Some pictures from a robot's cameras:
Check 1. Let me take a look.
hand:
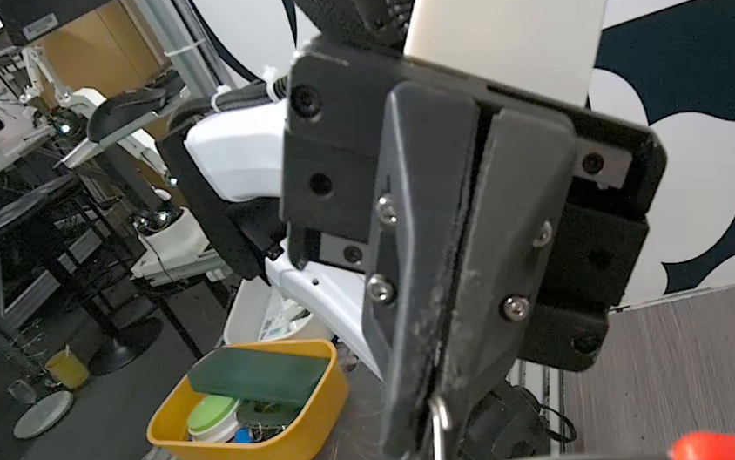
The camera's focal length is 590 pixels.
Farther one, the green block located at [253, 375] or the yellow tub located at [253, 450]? the green block
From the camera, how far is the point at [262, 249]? ~20.1 inches
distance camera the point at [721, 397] ~19.8 inches
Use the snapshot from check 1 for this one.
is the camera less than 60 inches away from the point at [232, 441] yes
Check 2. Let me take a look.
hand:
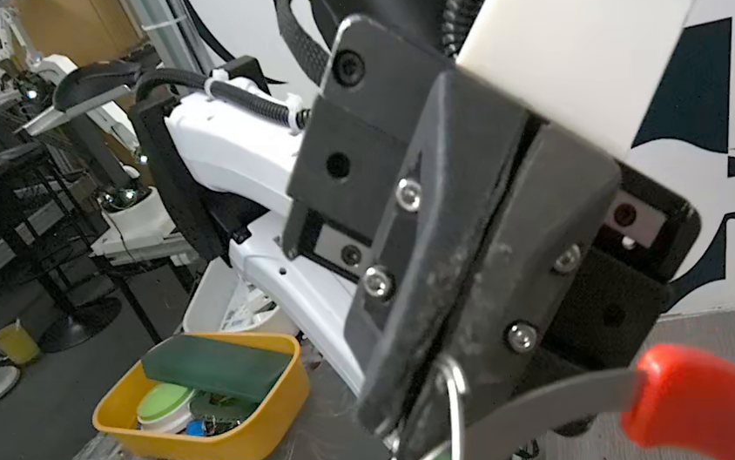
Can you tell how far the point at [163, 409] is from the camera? ~30.5 inches
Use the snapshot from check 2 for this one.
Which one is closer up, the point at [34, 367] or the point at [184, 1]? the point at [184, 1]
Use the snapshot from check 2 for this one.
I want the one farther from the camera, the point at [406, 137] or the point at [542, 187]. the point at [406, 137]
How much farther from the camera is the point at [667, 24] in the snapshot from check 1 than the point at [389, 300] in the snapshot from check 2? 17.2 inches
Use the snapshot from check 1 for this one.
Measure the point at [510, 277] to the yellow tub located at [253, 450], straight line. ~24.8 inches
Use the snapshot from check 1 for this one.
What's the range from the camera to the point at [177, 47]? ~27.6 inches
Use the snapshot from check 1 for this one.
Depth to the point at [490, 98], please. ~5.5 inches
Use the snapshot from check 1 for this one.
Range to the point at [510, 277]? ~4.8 inches
